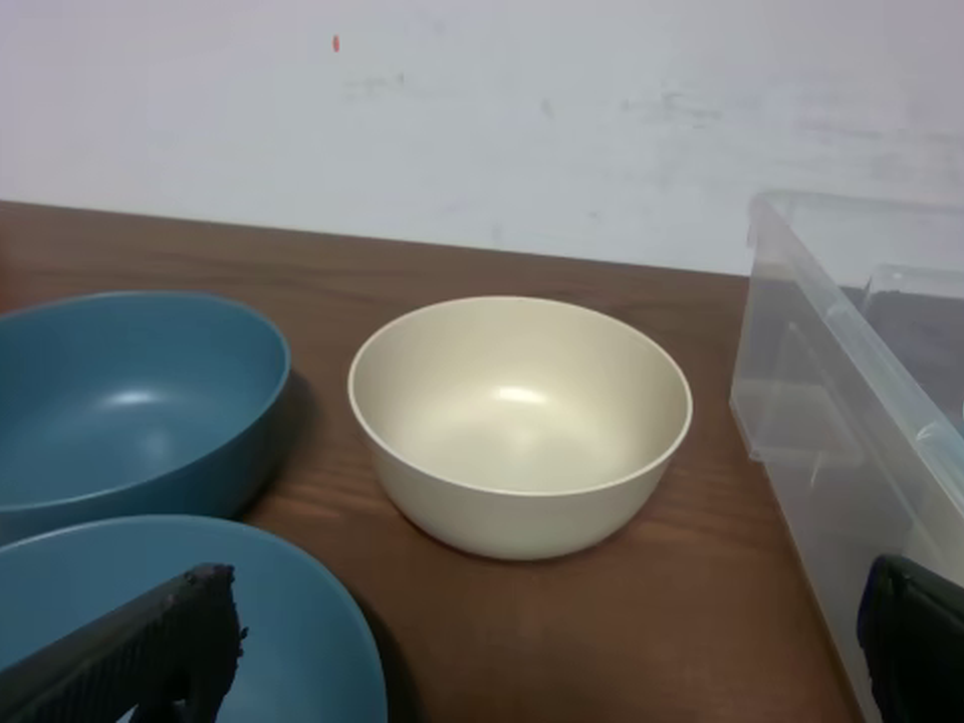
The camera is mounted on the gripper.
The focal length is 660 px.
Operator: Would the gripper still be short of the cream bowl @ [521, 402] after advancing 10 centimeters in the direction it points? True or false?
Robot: True
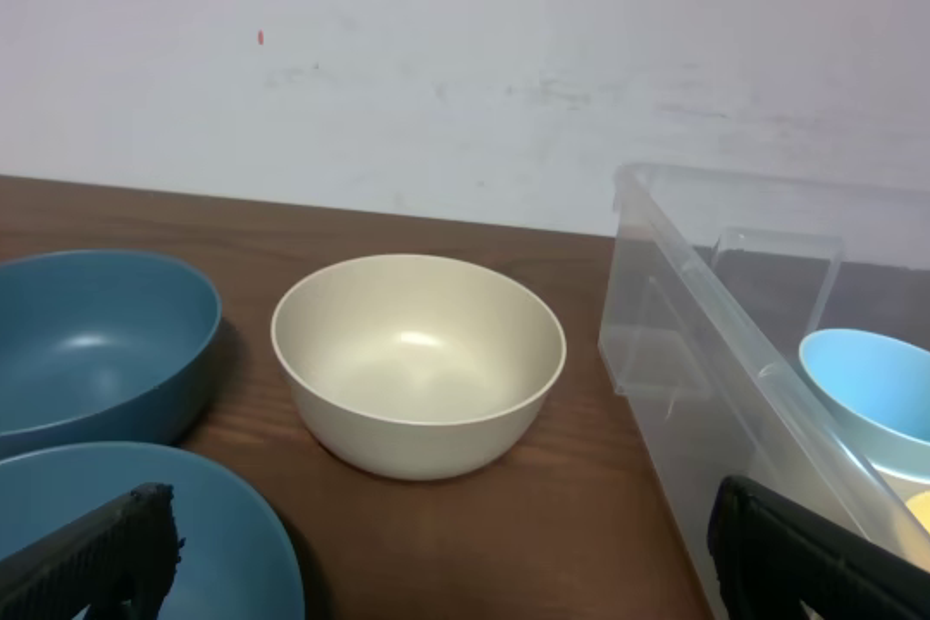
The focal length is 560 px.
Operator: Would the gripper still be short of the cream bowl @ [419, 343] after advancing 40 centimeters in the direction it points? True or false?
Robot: False
